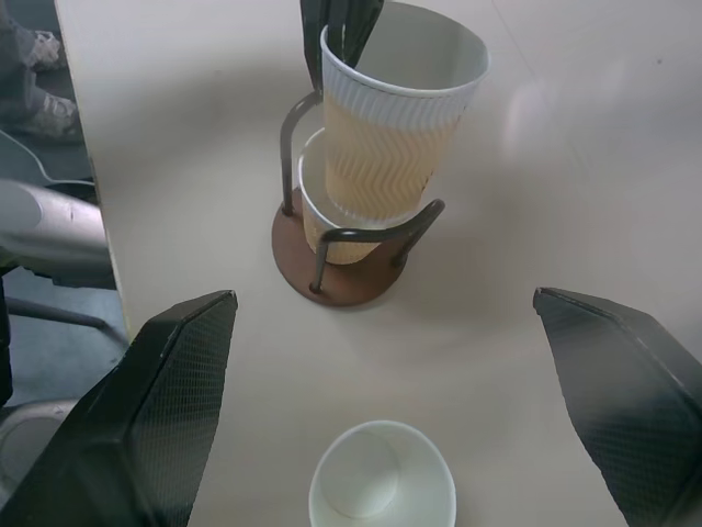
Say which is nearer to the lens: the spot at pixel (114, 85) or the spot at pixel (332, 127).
spot at pixel (332, 127)
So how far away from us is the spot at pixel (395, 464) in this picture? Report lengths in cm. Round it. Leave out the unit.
28
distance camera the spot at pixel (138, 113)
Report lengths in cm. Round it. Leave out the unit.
35
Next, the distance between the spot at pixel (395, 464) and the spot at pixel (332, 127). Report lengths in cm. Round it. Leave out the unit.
21
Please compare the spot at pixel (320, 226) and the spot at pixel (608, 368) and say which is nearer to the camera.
spot at pixel (608, 368)
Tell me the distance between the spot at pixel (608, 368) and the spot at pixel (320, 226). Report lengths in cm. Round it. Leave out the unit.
20
